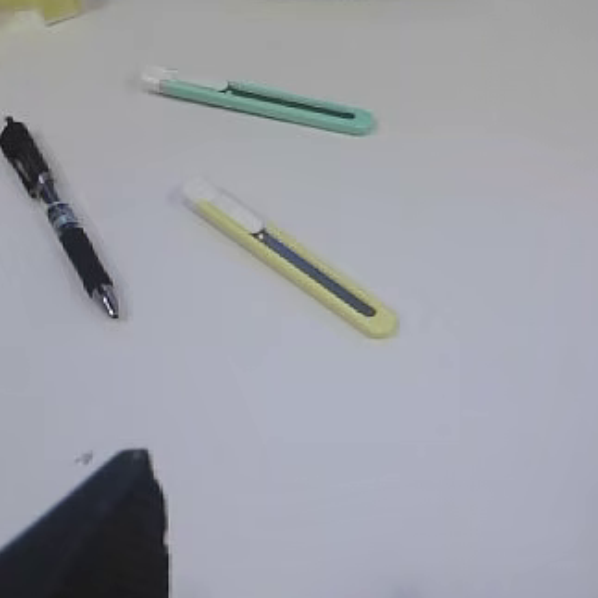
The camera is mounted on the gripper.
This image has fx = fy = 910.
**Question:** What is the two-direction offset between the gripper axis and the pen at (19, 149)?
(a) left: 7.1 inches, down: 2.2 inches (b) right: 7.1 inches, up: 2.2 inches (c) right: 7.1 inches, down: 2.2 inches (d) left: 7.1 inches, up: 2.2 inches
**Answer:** (a)

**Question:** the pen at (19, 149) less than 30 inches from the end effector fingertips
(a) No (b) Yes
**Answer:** (b)

